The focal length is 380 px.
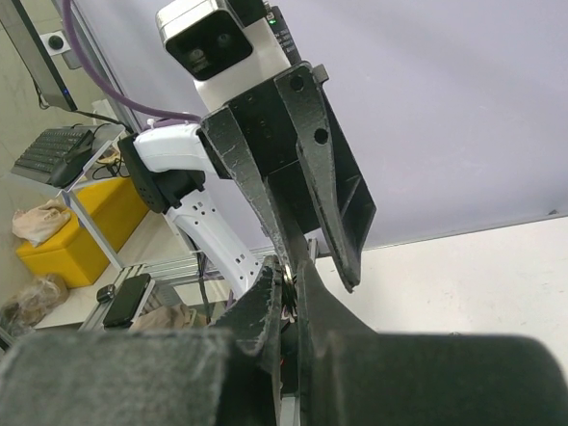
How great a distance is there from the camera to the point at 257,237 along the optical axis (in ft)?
3.117

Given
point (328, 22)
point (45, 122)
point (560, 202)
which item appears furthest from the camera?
point (45, 122)

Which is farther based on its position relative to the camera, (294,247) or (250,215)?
(250,215)

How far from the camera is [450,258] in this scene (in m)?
0.732

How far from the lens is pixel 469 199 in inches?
32.46

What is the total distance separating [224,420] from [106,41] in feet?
2.714

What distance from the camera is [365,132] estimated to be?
2.517 feet

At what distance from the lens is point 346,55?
68.8 centimetres

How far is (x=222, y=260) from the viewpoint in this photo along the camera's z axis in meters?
0.580

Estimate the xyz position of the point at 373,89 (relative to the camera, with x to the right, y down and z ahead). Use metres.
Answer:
(0.171, -0.237, 0.716)

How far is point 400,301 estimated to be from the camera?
682 mm

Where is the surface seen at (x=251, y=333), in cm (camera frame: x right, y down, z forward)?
(-0.6, 2.4, 7.6)

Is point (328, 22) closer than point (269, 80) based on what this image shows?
No

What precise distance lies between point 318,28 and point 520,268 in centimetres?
56.5

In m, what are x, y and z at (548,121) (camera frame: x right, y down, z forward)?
(0.515, -0.177, 0.710)

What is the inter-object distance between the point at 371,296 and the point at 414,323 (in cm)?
10.4

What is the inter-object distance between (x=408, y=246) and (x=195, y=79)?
667 mm

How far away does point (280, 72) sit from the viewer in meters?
0.217

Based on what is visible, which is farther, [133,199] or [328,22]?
[133,199]

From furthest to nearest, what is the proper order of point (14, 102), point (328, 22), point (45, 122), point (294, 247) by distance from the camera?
point (45, 122) > point (14, 102) > point (328, 22) > point (294, 247)

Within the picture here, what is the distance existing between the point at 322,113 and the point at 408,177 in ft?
2.154

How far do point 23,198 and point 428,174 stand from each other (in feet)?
9.052

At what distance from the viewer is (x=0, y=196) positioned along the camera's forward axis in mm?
2459
